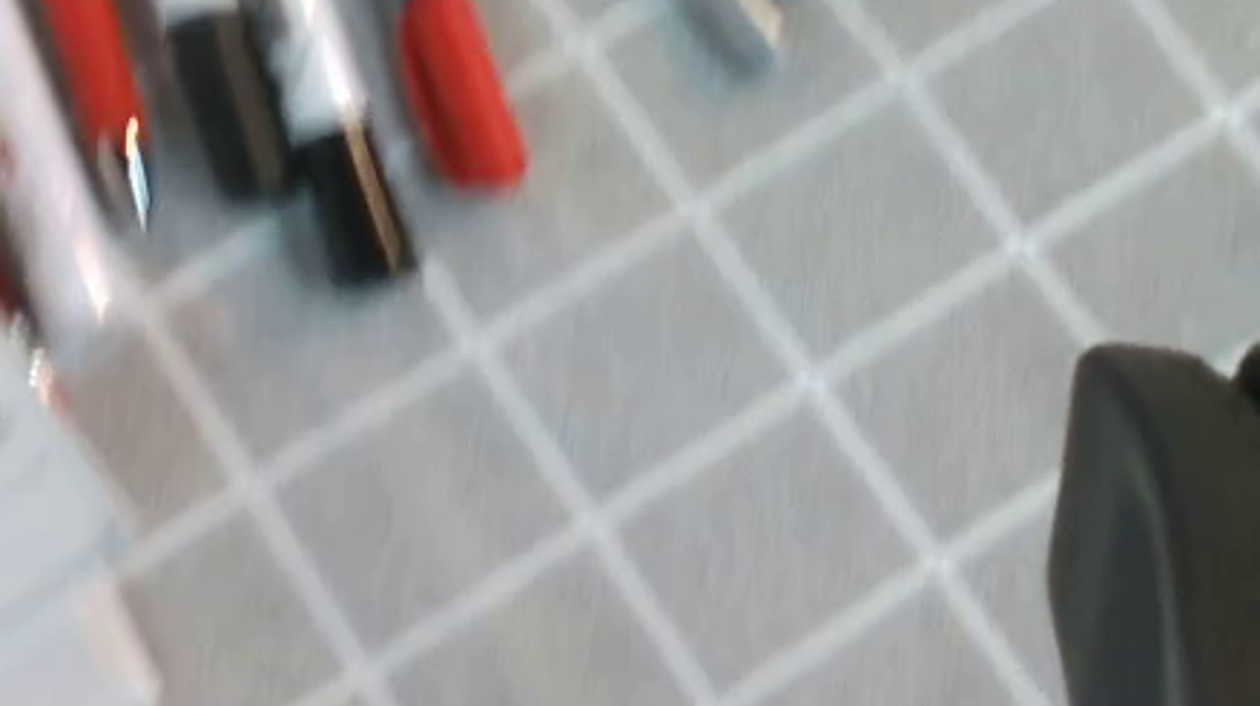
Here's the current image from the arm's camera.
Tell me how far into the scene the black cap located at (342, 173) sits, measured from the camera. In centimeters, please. 31.2cm
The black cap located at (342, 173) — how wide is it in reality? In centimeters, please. 1.4cm
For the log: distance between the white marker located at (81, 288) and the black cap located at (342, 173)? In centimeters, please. 5.0cm
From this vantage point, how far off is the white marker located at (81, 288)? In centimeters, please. 30.8cm
